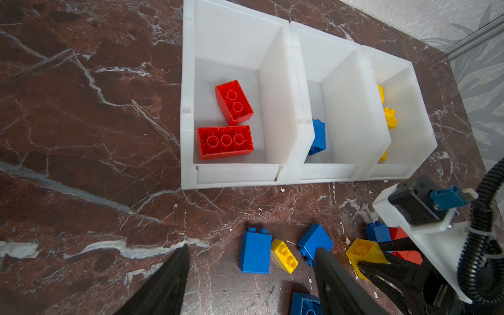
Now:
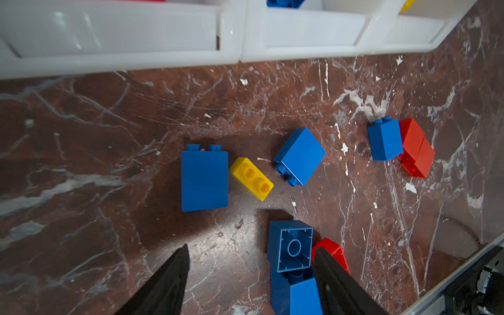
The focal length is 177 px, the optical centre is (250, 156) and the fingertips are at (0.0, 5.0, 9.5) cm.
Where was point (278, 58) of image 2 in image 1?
[305, 183]
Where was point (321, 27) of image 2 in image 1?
[330, 170]
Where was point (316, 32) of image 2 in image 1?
[327, 172]
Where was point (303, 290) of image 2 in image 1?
out of view
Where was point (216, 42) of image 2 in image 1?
[275, 178]
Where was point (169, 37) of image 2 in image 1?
[254, 176]
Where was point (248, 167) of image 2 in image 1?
[284, 247]
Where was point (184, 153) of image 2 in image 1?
[247, 233]
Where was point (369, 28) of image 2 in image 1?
[359, 170]
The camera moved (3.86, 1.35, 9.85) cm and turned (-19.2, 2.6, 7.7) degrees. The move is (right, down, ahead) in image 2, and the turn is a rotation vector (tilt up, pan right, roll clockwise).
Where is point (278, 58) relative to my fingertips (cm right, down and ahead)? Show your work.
In image 1: (305, 183)
Lens distortion: small, but non-square pixels can throw off triangulation
Depth by eye ≈ 12.9 cm
Right of the camera ≈ 2.0 cm
Down from the camera ≈ -6.7 cm
Offset = (right, down, depth) - fingertips = (2.0, -6.7, 12.9) - (0.0, 5.0, 9.5) = (2.0, -11.7, 3.4) cm
If I closed now, would that point be between the fingertips? no
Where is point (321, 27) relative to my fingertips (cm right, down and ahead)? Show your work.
In image 1: (330, 170)
Lens distortion: small, but non-square pixels can throw off triangulation
Depth by eye ≈ 12.7 cm
Right of the camera ≈ 5.1 cm
Down from the camera ≈ -8.7 cm
Offset = (right, down, depth) - fingertips = (5.1, -8.7, 12.7) - (0.0, 5.0, 9.5) = (5.1, -13.7, 3.2) cm
If I closed now, would that point be between the fingertips? no
